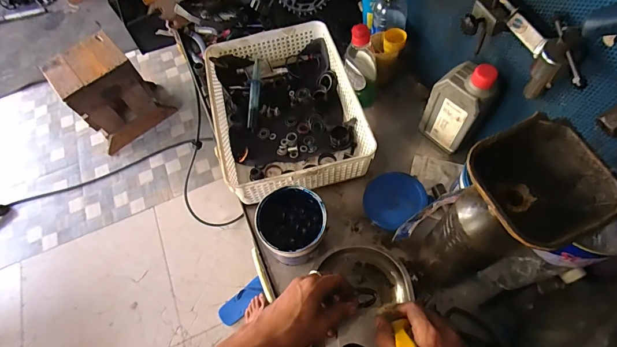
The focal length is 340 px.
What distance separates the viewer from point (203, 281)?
140.6cm

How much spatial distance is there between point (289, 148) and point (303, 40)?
0.239m

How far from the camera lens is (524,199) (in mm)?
305

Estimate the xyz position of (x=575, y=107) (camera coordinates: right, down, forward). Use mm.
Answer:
(322, -79, 416)

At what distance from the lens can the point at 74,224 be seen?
156.9cm

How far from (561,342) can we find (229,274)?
122.4 cm

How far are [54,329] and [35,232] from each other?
1.503 ft

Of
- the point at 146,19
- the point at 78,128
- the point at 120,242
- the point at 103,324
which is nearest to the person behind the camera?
the point at 146,19

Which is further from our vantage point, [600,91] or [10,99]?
[10,99]

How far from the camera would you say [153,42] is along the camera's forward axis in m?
1.106

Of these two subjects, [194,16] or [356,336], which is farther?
[194,16]

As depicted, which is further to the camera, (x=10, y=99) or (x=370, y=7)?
(x=10, y=99)

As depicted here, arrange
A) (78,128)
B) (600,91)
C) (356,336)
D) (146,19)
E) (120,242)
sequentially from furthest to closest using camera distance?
(78,128) > (120,242) > (146,19) > (356,336) > (600,91)

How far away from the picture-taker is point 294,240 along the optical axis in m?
0.549

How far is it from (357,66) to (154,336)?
1250 millimetres

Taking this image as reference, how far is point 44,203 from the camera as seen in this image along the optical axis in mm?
1612

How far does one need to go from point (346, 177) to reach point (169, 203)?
3.971 ft

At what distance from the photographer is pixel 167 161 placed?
1641 mm

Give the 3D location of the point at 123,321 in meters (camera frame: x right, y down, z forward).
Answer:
(-0.724, 0.581, 1.352)

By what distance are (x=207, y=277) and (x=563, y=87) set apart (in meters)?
1.334

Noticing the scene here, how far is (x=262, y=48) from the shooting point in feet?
2.291

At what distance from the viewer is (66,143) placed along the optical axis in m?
1.756

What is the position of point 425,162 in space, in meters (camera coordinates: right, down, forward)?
(0.208, -0.020, 0.614)
